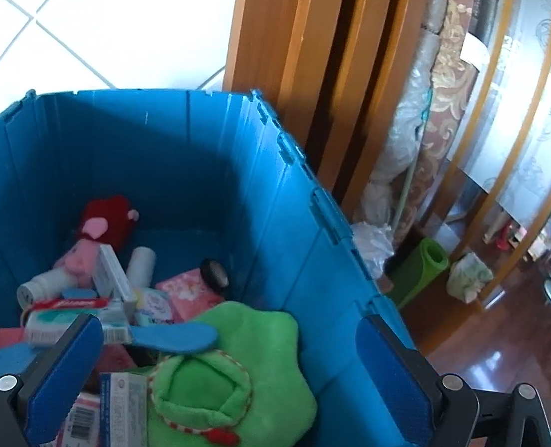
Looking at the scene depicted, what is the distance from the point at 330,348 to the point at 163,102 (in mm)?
444

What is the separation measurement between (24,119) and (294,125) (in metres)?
0.566

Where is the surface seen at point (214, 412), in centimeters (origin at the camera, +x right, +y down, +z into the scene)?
(-4.7, 16.1, 22.4)

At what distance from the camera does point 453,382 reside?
0.068m

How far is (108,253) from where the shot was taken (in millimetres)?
385

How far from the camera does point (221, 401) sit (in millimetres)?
234

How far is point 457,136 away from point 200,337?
45.63 inches

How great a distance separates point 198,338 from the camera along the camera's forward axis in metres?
0.268

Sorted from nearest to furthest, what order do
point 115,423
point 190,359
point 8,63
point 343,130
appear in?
point 115,423
point 190,359
point 8,63
point 343,130

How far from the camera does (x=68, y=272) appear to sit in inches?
15.52

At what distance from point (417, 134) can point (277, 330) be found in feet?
2.737

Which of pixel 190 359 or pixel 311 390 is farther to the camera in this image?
pixel 190 359

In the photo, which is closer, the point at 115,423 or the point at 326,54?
the point at 115,423

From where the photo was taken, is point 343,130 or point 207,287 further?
point 343,130

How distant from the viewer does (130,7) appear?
18.82 inches

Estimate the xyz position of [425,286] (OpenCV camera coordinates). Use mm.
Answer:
(632, 256, 1162)

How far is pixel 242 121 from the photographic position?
497 mm

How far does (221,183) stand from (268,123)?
0.211 m

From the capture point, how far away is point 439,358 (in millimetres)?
1459

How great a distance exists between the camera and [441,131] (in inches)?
34.98

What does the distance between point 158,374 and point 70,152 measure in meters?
0.431

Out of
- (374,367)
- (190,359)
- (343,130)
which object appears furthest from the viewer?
(343,130)

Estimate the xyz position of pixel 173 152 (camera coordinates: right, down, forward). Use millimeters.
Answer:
(-178, -128, 516)
